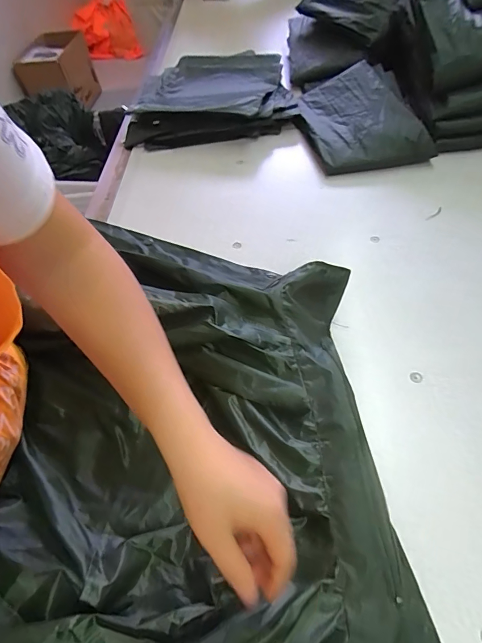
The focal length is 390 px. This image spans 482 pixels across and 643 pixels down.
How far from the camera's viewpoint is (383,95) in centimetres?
75.3

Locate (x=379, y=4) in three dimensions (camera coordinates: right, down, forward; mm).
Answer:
(313, -713, 861)

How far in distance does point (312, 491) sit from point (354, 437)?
67 millimetres

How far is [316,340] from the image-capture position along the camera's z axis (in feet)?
1.548

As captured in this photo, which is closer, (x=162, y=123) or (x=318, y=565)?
(x=318, y=565)

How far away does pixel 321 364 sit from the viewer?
43.8 cm

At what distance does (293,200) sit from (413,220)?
0.685 ft

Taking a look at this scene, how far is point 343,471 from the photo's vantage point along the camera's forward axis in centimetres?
36.7

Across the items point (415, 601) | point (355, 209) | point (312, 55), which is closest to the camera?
point (415, 601)

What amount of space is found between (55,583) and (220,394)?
222 mm

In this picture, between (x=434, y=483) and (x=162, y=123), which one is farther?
(x=162, y=123)

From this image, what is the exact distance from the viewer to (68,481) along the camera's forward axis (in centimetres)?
41.9

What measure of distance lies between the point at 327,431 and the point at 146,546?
0.681 feet

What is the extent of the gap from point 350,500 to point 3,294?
1.081ft

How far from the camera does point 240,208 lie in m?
0.708

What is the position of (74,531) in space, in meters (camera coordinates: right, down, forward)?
(-0.160, 0.200, 0.372)

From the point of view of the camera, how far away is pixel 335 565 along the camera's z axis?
33.8 cm

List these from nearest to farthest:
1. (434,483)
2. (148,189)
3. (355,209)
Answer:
(434,483) → (355,209) → (148,189)

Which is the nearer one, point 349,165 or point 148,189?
point 349,165

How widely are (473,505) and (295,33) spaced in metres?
1.154

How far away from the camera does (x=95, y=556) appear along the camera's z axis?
361mm

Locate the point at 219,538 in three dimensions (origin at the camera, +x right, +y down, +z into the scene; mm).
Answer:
(-15, 153, 275)

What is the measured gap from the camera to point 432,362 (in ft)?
1.560
